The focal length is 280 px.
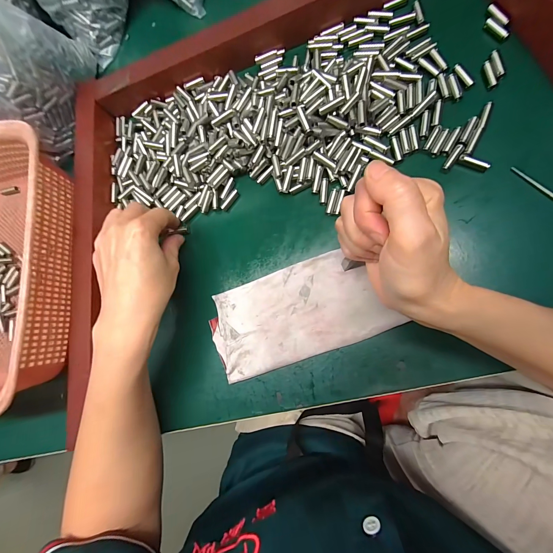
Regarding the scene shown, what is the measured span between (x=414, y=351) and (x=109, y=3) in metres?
0.519

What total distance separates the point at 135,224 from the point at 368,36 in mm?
293

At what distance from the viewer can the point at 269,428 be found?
0.409m

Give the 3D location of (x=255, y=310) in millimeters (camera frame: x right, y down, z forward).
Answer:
(-21, 33, 274)

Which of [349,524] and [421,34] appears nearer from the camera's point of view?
[349,524]

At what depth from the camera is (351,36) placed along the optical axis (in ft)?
0.930

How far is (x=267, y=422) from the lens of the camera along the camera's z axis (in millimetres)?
410

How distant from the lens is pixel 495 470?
181mm

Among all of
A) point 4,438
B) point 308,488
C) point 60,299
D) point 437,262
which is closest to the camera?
point 437,262

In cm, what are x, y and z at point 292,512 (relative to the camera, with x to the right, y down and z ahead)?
(1.1, 15.7, 18.5)

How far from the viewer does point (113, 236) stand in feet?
0.741

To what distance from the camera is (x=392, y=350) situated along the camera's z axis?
0.791ft

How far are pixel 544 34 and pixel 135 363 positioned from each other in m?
0.428

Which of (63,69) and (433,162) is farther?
(63,69)

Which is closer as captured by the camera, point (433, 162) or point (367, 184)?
point (367, 184)

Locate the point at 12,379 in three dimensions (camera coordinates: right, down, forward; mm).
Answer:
(-226, 88, 238)

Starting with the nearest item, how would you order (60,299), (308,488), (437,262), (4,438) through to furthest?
1. (437,262)
2. (308,488)
3. (60,299)
4. (4,438)

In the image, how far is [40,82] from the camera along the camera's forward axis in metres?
0.291

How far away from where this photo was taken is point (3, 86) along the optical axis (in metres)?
0.277

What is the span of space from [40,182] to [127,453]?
0.898 feet

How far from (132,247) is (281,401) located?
0.187 m

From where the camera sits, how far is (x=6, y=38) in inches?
10.98

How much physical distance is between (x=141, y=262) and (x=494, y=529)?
1.002 ft
